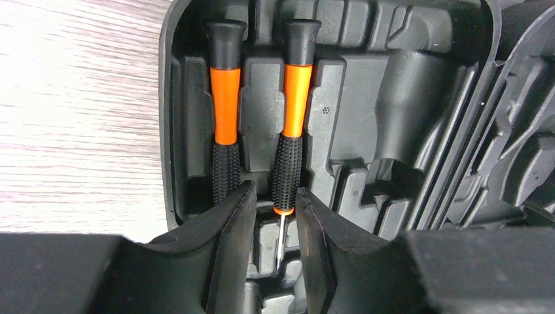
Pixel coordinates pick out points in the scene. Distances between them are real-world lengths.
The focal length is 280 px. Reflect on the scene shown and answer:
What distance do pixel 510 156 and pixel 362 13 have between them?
0.15m

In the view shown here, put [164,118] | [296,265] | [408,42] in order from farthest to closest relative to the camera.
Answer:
[296,265] → [408,42] → [164,118]

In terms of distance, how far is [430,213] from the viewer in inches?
6.55

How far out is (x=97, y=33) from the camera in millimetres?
111

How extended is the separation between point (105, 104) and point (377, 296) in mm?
130

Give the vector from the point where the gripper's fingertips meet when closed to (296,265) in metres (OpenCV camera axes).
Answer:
(0.014, 0.044, 0.013)

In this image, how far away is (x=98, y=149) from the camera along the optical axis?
0.436 ft

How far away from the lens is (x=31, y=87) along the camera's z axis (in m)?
0.11

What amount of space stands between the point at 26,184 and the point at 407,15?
0.19 meters

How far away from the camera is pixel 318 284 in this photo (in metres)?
0.09

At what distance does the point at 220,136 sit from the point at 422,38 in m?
0.10

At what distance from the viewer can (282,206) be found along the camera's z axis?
0.466 ft

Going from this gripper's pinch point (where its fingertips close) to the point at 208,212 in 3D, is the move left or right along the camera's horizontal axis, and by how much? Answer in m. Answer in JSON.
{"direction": "left", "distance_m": 0.022}

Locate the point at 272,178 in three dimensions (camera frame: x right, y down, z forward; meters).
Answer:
(-0.002, 0.010, 0.140)

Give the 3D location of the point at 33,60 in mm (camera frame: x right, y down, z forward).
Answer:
(-95, -38, 109)

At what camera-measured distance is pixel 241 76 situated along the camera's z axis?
113 mm

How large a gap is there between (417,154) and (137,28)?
14.4cm

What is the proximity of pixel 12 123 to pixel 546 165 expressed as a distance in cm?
30.7

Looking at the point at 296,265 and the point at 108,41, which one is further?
the point at 296,265

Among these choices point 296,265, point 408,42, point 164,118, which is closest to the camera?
point 164,118

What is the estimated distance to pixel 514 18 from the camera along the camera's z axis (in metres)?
0.13

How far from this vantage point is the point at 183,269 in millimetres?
53

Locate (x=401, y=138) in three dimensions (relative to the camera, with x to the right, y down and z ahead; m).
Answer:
(0.066, -0.010, 0.149)

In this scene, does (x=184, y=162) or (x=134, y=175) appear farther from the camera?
(x=134, y=175)

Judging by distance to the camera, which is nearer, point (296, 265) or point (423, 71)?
point (423, 71)

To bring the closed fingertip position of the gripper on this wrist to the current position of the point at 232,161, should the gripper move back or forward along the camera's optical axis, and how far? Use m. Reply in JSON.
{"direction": "back", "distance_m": 0.023}

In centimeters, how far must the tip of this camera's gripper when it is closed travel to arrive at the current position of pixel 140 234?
8.2
